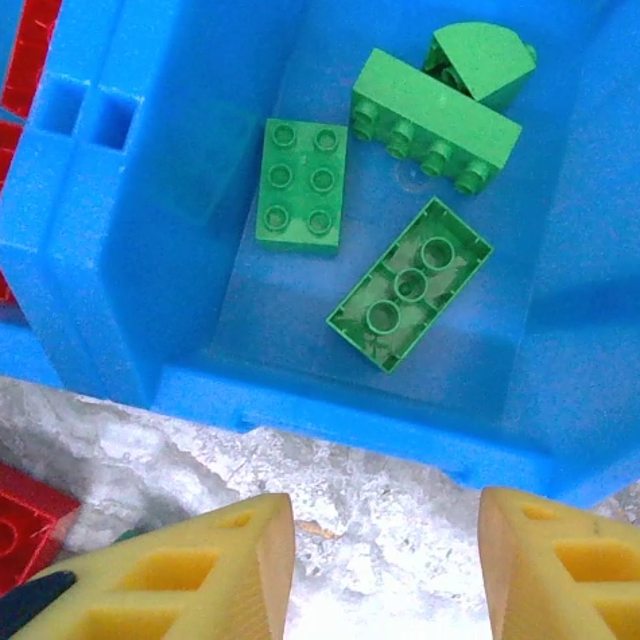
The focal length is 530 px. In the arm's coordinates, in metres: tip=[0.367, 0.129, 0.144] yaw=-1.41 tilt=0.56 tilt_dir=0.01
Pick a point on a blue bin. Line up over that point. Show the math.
Blue bin: at (623, 263)
Where the gripper would land: (366, 457)
Error right in the image ≈ 0.076 m
Error up in the image ≈ 0.057 m
Image right, in the arm's axes = (cos(yaw), sin(yaw)) = (cos(-1.41), sin(-1.41)) = (0.160, -0.987)
Image up, in the arm's axes = (-sin(yaw), cos(yaw)) = (0.987, 0.160)
Move = error right × image right + error up × image up = 0.076 × (0.160, -0.987) + 0.057 × (0.987, 0.160) = (0.068, -0.066) m
Target = tip + move = (0.367, 0.129) + (0.068, -0.066) = (0.435, 0.063) m
Distance to move = √(0.068² + (-0.066)²) = 0.095 m
Lined up to begin with (within 0.02 m)? 0.095 ≥ 0.02, so no
